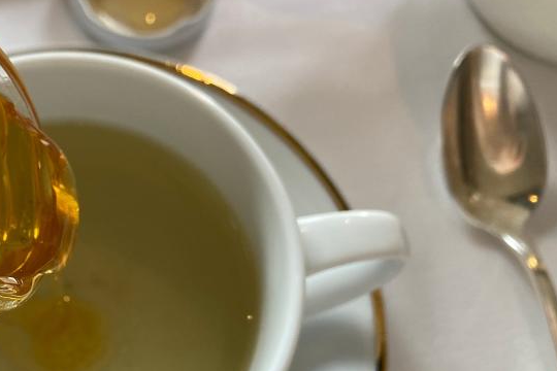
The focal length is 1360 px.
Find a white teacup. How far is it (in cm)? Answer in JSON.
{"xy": [264, 229], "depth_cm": 27.2}
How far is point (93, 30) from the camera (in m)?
0.313
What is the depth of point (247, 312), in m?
0.286
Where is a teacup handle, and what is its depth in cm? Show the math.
Location: (349, 255)
Edges: (305, 282), (399, 222)
Apparent size = √((399 - 305)² + (282 - 222)²) = 112 px
True size ≈ 2.2 cm
Depth = focal length · true size / apparent size = 1360 · 2.2 / 112 = 26.7 cm
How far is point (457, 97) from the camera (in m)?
0.308
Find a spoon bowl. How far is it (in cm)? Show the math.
Location: (493, 142)
Edges: (479, 47), (505, 233)
Apparent size = √((505 - 479)² + (233 - 47)²) = 188 px
True size ≈ 4.2 cm
Depth = focal length · true size / apparent size = 1360 · 4.2 / 188 = 30.4 cm
